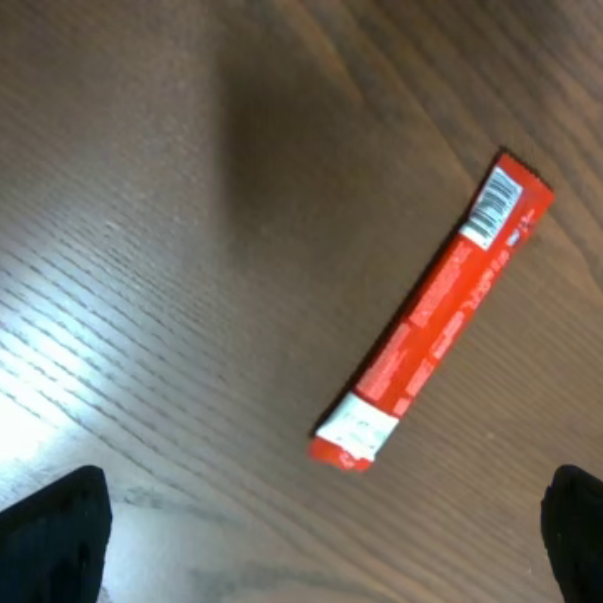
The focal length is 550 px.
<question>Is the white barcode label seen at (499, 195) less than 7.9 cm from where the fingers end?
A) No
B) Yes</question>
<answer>A</answer>
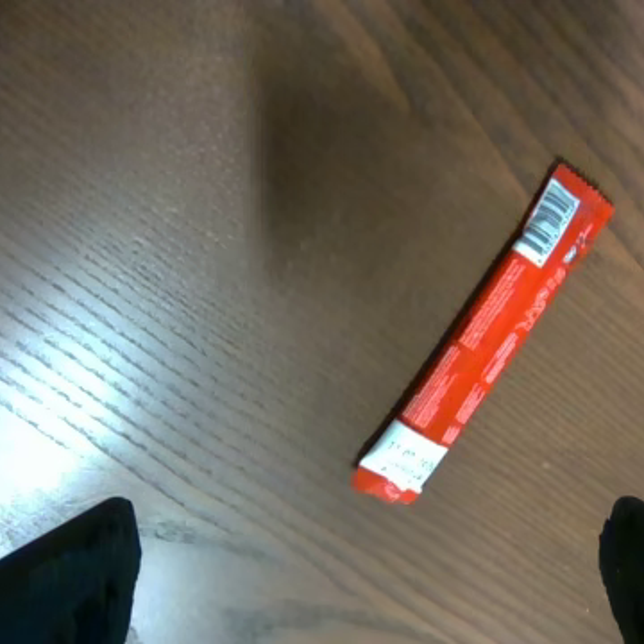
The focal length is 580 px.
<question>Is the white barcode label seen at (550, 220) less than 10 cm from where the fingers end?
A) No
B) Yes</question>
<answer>A</answer>
